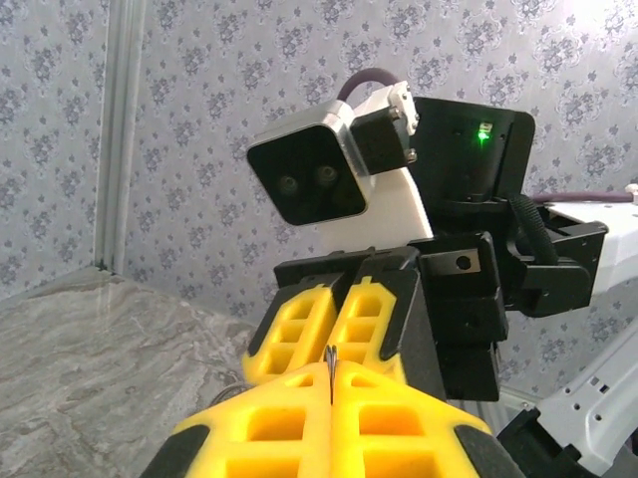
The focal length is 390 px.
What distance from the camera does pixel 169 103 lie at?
2.391 ft

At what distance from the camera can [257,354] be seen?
136 millimetres

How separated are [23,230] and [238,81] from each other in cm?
43.7

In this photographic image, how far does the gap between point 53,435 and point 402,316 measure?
0.471m

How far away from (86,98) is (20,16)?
154 millimetres

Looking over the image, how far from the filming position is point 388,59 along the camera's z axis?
631 millimetres

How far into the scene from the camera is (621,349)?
0.371 metres

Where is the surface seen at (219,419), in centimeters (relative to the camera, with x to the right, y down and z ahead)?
(-1.8, 3.0, 6.5)

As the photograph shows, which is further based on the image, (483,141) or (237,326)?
(237,326)

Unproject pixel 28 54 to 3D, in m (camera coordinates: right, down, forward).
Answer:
(-0.431, -0.271, 0.564)

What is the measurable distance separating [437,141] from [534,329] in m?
0.599

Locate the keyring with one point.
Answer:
(330, 357)

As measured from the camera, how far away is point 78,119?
67.9 centimetres

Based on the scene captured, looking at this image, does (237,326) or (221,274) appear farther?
(221,274)

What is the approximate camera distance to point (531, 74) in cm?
59.3

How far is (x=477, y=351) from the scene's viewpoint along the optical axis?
0.158 metres

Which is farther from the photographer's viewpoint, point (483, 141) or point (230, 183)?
point (230, 183)

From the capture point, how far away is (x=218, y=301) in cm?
81.3
